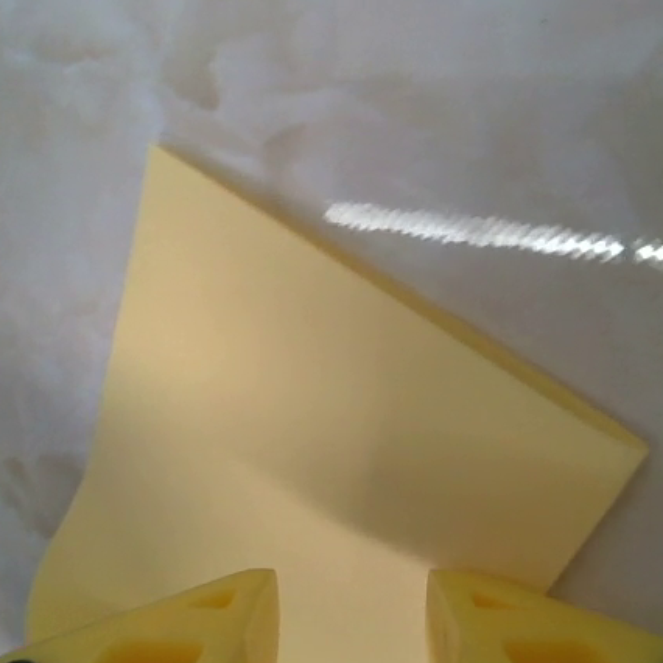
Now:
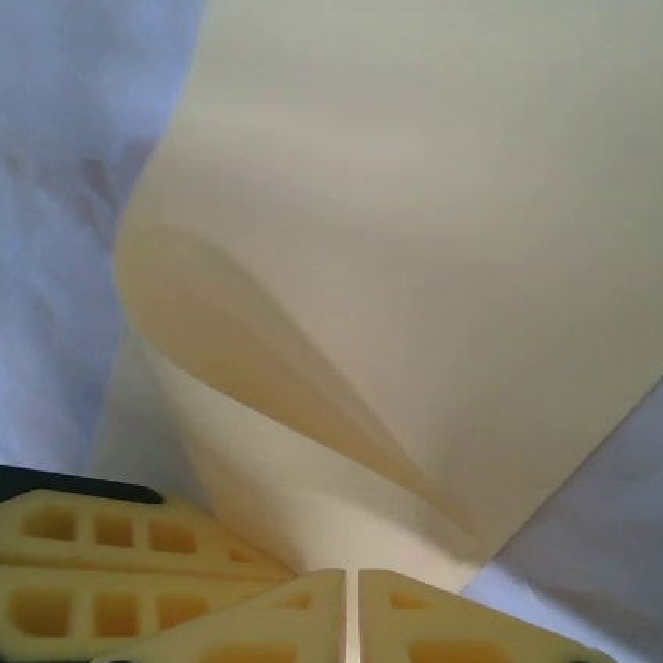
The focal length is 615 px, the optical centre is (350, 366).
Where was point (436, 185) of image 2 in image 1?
[258, 528]
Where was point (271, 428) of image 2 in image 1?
out of view
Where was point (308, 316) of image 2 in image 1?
hidden
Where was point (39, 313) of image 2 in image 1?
out of view
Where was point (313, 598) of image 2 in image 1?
on the gripper
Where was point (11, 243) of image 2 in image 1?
out of view
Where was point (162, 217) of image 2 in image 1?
[70, 513]
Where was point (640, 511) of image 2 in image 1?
out of view
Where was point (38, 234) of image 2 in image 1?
out of view
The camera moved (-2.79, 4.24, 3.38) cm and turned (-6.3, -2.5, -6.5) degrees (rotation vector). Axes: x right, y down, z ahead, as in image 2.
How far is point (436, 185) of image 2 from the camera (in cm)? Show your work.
Same point in image 1: (258, 528)
Lens distortion: small
Corrected for the turn = (258, 528) rotated by (6.3, 2.5, 6.5) degrees = (273, 447)
Shift in y = 447 - 185 = 262 px
Pixels from centre = 447 - 366 = 81 px
Depth = (focal length * move down - pixels from centre * move ahead) / shift = (615 * 4.24 - 81 * 3.38) / 262 = (2607.6 - 273.78) / 262 = 2333.82 / 262 = 8.9 cm
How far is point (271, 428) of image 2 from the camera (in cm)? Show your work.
Same point in image 1: out of view, so can't triangulate
Depth ~ 12.1 cm
